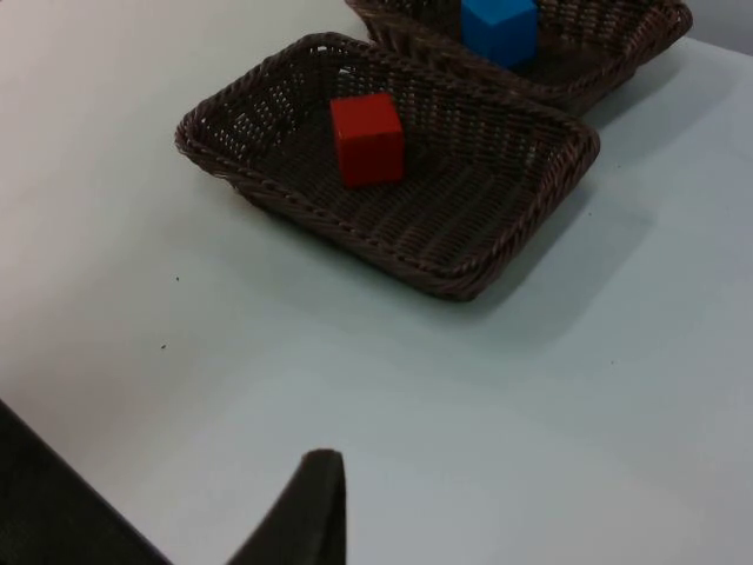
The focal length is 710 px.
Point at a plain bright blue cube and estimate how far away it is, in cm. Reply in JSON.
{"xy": [500, 30], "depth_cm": 62.9}
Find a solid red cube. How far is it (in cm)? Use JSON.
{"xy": [370, 140], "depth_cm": 54.5}
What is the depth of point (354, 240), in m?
0.48
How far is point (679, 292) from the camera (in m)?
0.50
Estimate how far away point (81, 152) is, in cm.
65.8
